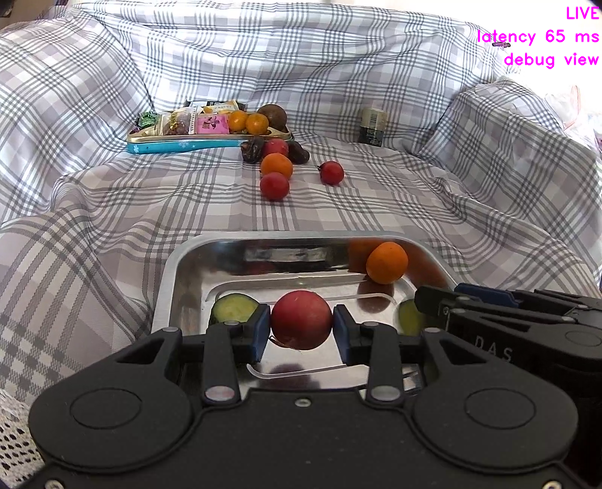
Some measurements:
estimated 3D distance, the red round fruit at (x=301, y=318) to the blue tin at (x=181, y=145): 39.7 cm.
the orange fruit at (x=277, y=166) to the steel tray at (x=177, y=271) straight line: 21.1 cm.
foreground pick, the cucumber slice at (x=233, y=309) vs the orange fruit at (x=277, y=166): The cucumber slice.
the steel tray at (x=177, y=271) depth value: 19.8 cm.
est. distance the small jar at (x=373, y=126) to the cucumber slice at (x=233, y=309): 55.1 cm.
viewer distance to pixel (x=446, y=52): 49.2 cm.
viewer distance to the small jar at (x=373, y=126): 57.8 cm.
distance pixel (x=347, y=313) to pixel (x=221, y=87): 61.3 cm.
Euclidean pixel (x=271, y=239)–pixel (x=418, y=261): 15.3 cm.
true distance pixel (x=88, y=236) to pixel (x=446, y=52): 76.8 cm.
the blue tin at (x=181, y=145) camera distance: 41.2 cm.
